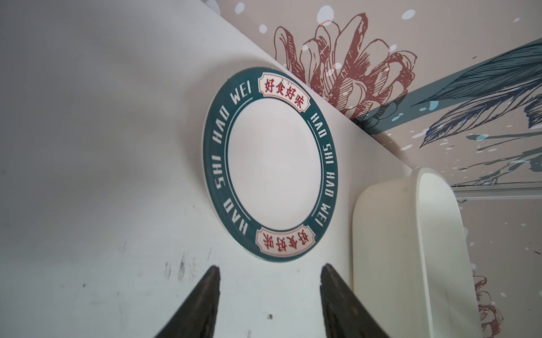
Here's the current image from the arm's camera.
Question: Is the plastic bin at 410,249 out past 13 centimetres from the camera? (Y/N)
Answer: Y

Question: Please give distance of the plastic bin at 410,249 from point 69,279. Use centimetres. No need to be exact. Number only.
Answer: 28

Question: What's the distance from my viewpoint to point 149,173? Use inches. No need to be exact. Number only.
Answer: 5

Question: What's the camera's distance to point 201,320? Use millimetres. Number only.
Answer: 70

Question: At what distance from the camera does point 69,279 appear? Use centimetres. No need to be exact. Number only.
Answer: 10

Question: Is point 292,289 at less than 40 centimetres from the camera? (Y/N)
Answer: Y

